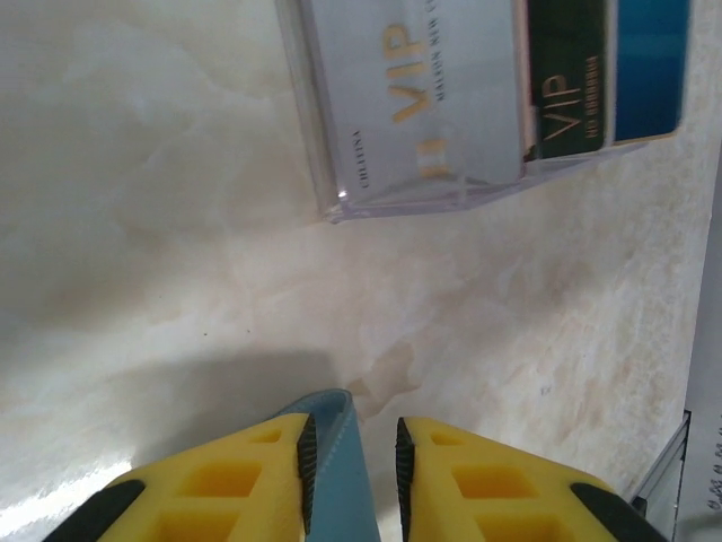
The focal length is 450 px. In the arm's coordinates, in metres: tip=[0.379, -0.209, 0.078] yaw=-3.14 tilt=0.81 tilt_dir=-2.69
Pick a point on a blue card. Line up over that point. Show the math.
Blue card: at (653, 62)
Going straight down, the gripper lands at: (226, 367)
Error right in the image ≈ 0.122 m
Error up in the image ≈ 0.100 m
Image right, in the arm's axes = (cos(yaw), sin(yaw)) = (cos(-3.14), sin(-3.14)) = (-1.000, -0.002)
Image up, in the arm's axes = (-sin(yaw), cos(yaw)) = (0.002, -1.000)
Move = error right × image right + error up × image up = 0.122 × (-1.000, -0.002) + 0.100 × (0.002, -1.000) = (-0.122, -0.100) m
Target = tip + move = (0.379, -0.209) + (-0.122, -0.100) = (0.257, -0.309) m
Length of the move = √((-0.122)² + (-0.100)²) = 0.158 m
Lined up before the move (within 0.02 m)? 0.158 ≥ 0.02, so no
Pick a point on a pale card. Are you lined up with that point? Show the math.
Pale card: at (417, 92)
Going straight down, the gripper lands at: (226, 367)
Error right in the image ≈ 0.047 m
Error up in the image ≈ 0.083 m
Image right, in the arm's axes = (cos(yaw), sin(yaw)) = (cos(-3.14), sin(-3.14)) = (-1.000, -0.002)
Image up, in the arm's axes = (-sin(yaw), cos(yaw)) = (0.002, -1.000)
Move = error right × image right + error up × image up = 0.047 × (-1.000, -0.002) + 0.083 × (0.002, -1.000) = (-0.047, -0.083) m
Target = tip + move = (0.379, -0.209) + (-0.047, -0.083) = (0.332, -0.292) m
Length of the move = √((-0.047)² + (-0.083)²) = 0.095 m
Lined up (within 0.02 m)? 0.095 ≥ 0.02, so no
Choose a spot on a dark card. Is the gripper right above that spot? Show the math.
Dark card: at (570, 79)
Going straight down, the gripper lands at: (226, 367)
Error right in the image ≈ 0.090 m
Error up in the image ≈ 0.090 m
Image right, in the arm's axes = (cos(yaw), sin(yaw)) = (cos(-3.14), sin(-3.14)) = (-1.000, -0.002)
Image up, in the arm's axes = (-sin(yaw), cos(yaw)) = (0.002, -1.000)
Move = error right × image right + error up × image up = 0.090 × (-1.000, -0.002) + 0.090 × (0.002, -1.000) = (-0.090, -0.090) m
Target = tip + move = (0.379, -0.209) + (-0.090, -0.090) = (0.289, -0.299) m
Length of the move = √((-0.090)² + (-0.090)²) = 0.127 m
Lined up (within 0.02 m)? 0.127 ≥ 0.02, so no
